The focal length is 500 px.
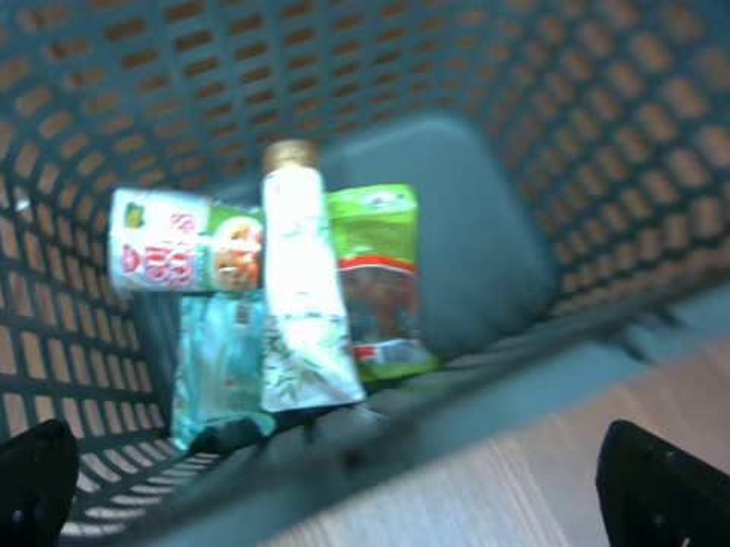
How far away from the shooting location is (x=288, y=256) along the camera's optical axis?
0.384 m

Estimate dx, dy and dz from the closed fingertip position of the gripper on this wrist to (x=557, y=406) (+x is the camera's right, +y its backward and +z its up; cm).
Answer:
(7.2, -7.5, -1.1)

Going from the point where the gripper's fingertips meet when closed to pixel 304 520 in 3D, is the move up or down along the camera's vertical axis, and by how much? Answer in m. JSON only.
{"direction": "down", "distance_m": 0.042}

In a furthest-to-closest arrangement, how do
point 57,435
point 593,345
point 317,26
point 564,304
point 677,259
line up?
point 564,304, point 317,26, point 677,259, point 593,345, point 57,435

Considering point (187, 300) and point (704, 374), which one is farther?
point (704, 374)

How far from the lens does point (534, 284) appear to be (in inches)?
17.63

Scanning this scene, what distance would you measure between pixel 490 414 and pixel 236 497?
0.087 meters

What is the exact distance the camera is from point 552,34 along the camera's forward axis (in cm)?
36.1

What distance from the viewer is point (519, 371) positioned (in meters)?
0.174

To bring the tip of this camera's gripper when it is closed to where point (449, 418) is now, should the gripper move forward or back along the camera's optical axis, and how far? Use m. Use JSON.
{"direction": "forward", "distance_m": 0.069}

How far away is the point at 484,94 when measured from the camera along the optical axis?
453mm

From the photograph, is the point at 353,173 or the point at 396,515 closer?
the point at 396,515

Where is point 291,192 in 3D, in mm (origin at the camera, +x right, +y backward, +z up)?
(-60, -396, 66)

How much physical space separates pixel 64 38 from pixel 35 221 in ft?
0.367

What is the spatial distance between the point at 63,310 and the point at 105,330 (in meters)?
0.053

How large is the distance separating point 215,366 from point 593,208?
31.3 cm

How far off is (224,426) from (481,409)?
25.2cm

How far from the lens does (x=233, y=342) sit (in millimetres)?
384

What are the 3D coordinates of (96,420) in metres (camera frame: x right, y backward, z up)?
(-0.161, -0.283, -0.088)

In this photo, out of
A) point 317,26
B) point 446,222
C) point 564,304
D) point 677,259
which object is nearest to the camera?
point 677,259

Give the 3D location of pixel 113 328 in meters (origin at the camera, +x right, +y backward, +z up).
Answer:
(-0.188, -0.355, -0.042)

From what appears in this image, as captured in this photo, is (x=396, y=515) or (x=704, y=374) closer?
(x=396, y=515)

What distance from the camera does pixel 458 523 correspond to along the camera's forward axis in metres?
0.412

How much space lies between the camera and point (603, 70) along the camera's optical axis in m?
0.337

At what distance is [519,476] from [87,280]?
38.2 centimetres

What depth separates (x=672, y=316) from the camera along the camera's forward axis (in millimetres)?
177

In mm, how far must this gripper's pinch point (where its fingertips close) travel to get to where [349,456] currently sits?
67
